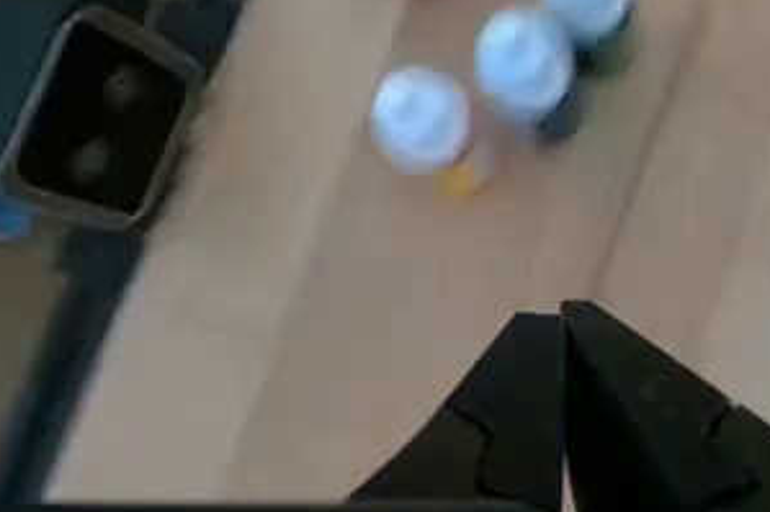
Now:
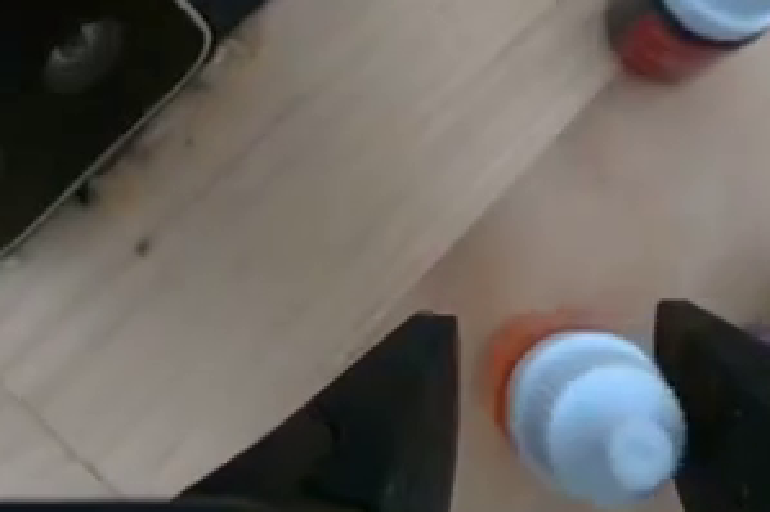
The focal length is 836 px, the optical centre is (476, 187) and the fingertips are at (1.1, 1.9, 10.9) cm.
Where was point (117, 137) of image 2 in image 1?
[168, 134]
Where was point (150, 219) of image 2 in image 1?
[208, 181]
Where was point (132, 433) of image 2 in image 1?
[240, 298]
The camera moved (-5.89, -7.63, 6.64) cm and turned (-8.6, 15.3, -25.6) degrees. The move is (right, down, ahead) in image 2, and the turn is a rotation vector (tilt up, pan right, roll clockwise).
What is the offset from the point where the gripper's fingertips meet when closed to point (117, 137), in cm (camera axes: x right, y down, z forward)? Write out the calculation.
In image 1: (168, 134)
Lens distortion: small
Without the rotation = (168, 134) rotated by (8.6, -15.3, 25.6) degrees = (-33, -217)
Disparity in y = -217 - 137 = -354 px
Pixels from centre = -217 - 187 = -404 px
Depth = (focal length · move down - pixels from centre · move ahead) / disparity = (836 · (-7.63) - (-404) · 6.64) / (-354) = (-6378.68 - (-2682.56)) / (-354) = -3696.12 / (-354) = 10.4 cm
Right of the camera = (x - centre x) · depth / focal length = (117 - 476) · 10.4 / 836 = -4.5 cm
Down from the camera = (y - centre y) · depth / focal length = (137 - 187) · 10.4 / 836 = -0.6 cm
From the fingertips = (right, down, depth) - fingertips = (-4.5, -0.6, 10.4) - (1.1, 1.9, 10.9) = (-5.6, -2.5, -0.5) cm
Would closing now pinch that exact spot? no
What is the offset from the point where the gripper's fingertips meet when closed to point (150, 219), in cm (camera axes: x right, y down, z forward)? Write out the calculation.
In image 1: (208, 181)
Lens distortion: small
Without the rotation = (208, 181) rotated by (8.6, -15.3, 25.6) degrees = (-6, -140)
Disparity in y = -140 - 219 = -359 px
Pixels from centre = -140 - 187 = -327 px
Depth = (focal length · move down - pixels from centre · move ahead) / disparity = (836 · (-7.63) - (-327) · 6.64) / (-359) = (-6378.68 - (-2171.28)) / (-359) = -4207.4 / (-359) = 11.7 cm
Right of the camera = (x - centre x) · depth / focal length = (150 - 476) · 11.7 / 836 = -4.6 cm
Down from the camera = (y - centre y) · depth / focal length = (219 - 187) · 11.7 / 836 = 0.4 cm
From the fingertips = (right, down, depth) - fingertips = (-4.6, 0.4, 11.7) - (1.1, 1.9, 10.9) = (-5.7, -1.5, 0.8) cm
Would closing now pinch that exact spot? no
